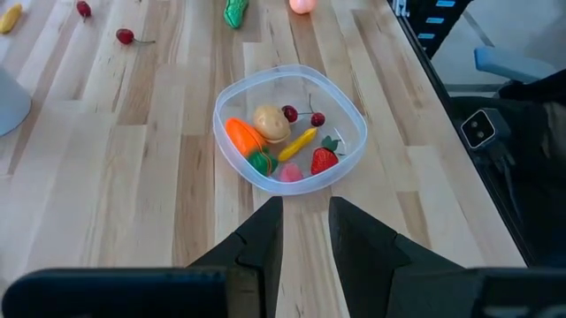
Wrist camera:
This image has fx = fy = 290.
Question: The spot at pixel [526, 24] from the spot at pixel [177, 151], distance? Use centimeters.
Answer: 334.0 centimetres

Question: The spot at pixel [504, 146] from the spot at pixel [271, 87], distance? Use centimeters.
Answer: 33.7 centimetres

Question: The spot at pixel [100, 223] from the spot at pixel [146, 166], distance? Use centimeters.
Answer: 8.0 centimetres

